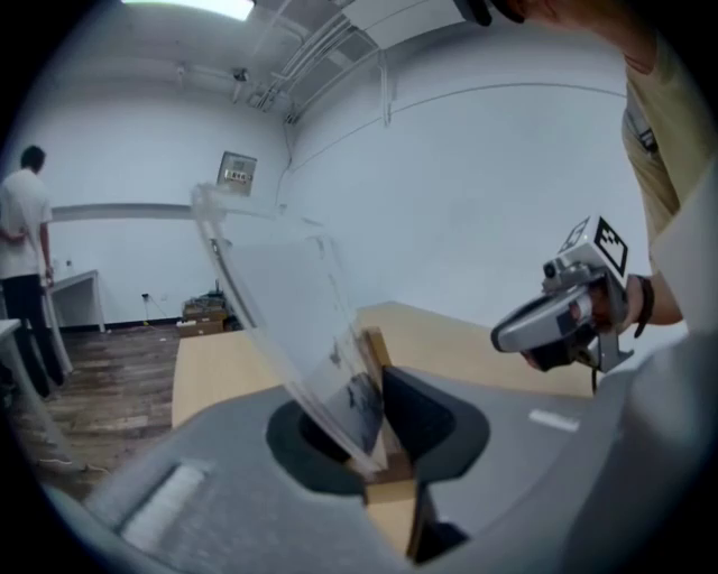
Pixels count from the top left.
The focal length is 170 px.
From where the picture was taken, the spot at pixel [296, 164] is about 183.3 centimeters away.
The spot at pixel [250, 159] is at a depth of 161.5 centimeters.
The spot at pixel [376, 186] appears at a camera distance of 106.2 centimeters.
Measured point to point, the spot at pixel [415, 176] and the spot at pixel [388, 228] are 35.1 centimeters apart.
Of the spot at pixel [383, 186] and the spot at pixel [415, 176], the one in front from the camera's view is the spot at pixel [415, 176].
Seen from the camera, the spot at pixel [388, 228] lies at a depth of 101.8 centimeters.
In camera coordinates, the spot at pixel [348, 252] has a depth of 126.6 centimeters.
